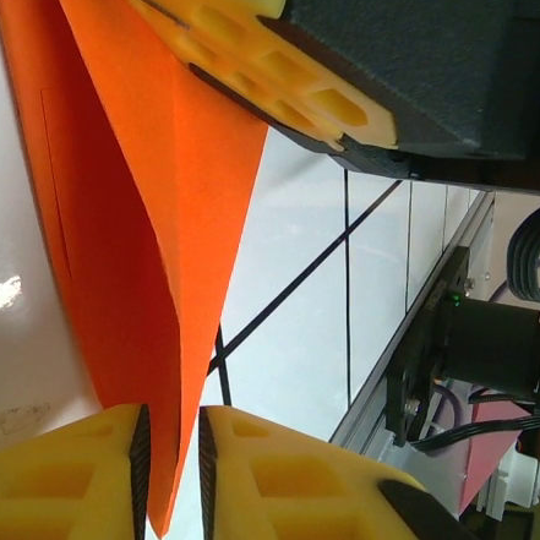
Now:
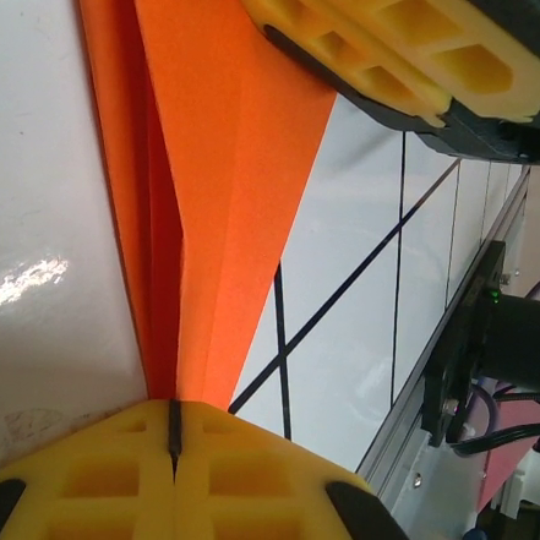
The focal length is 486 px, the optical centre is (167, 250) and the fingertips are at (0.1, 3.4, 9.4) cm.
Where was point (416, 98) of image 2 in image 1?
[316, 126]
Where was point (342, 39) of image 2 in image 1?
[248, 78]
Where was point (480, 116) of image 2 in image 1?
[361, 143]
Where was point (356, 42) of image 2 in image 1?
[258, 81]
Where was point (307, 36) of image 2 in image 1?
[224, 74]
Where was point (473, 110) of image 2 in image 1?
[354, 138]
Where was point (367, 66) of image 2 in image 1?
[274, 99]
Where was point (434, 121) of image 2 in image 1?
[335, 146]
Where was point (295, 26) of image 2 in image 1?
[212, 65]
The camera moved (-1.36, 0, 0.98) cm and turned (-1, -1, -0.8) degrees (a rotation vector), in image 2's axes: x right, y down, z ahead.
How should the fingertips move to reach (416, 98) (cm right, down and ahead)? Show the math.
Match in image 1: (316, 126)
Lens distortion: small
With the camera's turn undone = (316, 126) rotated by (1, 1, 0.8) degrees = (328, 118)
Parallax in x = 328 - 416 = -88 px
Pixels from centre = 328 - 167 = 161 px
Depth = (focal length * move right - pixels from centre * move ahead) / parallax = (486 * (-1.36) - 161 * 0.98) / (-88) = (-660.96 - 157.78) / (-88) = -818.74 / (-88) = 9.3 cm
Right of the camera = (x - centre x) * depth / focal length = (416 - 167) * 9.3 / 486 = 4.8 cm
Down from the camera = (y - centre y) * depth / focal length = (98 - 250) * 9.3 / 486 = -2.9 cm
Offset = (right, down, depth) - fingertips = (4.8, -2.9, 9.3) - (0.1, 3.4, 9.4) = (4.7, -6.3, -0.1) cm
Between the fingers? no
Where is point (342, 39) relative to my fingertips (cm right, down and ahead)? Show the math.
Match in image 1: (248, 78)
Lens distortion: small
With the camera's turn undone = (248, 78) rotated by (1, 1, 0.8) degrees = (260, 69)
Parallax in x = 260 - 342 = -82 px
Pixels from centre = 260 - 167 = 93 px
Depth = (focal length * move right - pixels from centre * move ahead) / parallax = (486 * (-1.36) - 93 * 0.98) / (-82) = (-660.96 - 91.14) / (-82) = -752.1 / (-82) = 9.2 cm
Right of the camera = (x - centre x) * depth / focal length = (342 - 167) * 9.2 / 486 = 3.3 cm
Down from the camera = (y - centre y) * depth / focal length = (39 - 250) * 9.2 / 486 = -4.0 cm
Offset = (right, down, depth) - fingertips = (3.3, -4.0, 9.2) - (0.1, 3.4, 9.4) = (3.2, -7.4, -0.2) cm
Between the fingers? no
